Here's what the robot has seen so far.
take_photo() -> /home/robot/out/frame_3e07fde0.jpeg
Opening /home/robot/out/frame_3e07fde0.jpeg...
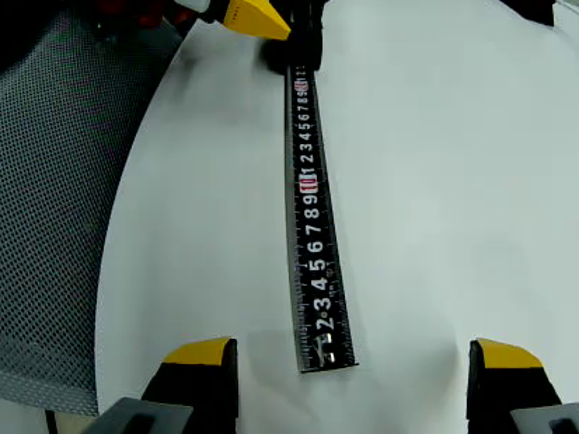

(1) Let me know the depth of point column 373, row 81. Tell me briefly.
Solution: Around 22.3 centimetres.
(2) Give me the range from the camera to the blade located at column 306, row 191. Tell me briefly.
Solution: Depth: 16.4 centimetres.
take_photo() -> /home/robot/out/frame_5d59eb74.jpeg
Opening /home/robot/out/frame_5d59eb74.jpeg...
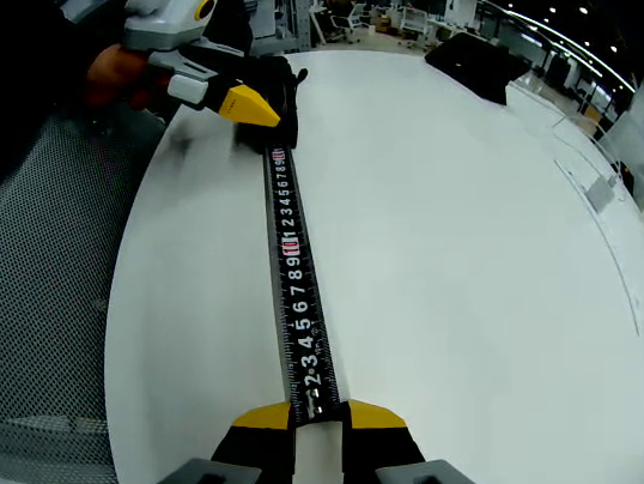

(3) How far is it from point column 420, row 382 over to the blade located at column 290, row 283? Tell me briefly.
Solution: Roughly 9.3 centimetres in a straight line.
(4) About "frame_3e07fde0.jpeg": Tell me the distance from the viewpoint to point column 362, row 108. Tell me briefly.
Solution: Roughly 20.8 centimetres from the viewpoint.
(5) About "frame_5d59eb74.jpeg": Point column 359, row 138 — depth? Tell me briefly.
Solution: The depth is 24.0 centimetres.
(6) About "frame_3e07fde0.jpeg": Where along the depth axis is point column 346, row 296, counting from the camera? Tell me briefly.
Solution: About 14.6 centimetres from the camera.
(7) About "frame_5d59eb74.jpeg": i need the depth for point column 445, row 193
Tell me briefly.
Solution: It's roughly 19.9 centimetres from the lens.
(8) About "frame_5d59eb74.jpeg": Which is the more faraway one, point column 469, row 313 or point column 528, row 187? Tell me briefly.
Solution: point column 528, row 187
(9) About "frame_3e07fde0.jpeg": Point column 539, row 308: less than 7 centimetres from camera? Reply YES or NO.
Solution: NO
